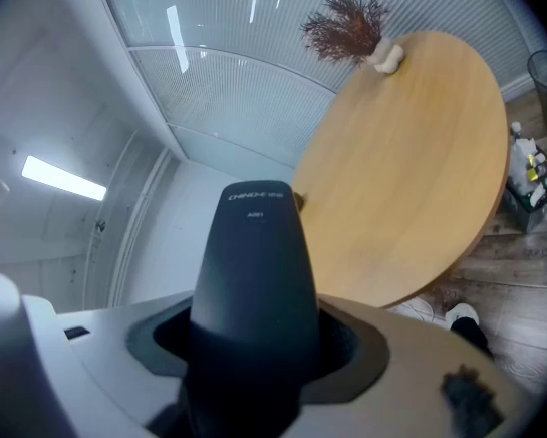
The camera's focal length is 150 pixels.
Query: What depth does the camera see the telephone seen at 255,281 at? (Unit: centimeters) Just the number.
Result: 7.3
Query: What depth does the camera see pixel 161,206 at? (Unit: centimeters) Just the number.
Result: 260.5
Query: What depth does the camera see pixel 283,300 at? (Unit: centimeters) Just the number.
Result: 7.0
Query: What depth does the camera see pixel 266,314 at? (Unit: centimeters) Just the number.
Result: 6.7
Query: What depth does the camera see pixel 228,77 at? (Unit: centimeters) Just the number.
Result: 83.3
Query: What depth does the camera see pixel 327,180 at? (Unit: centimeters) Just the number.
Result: 49.9
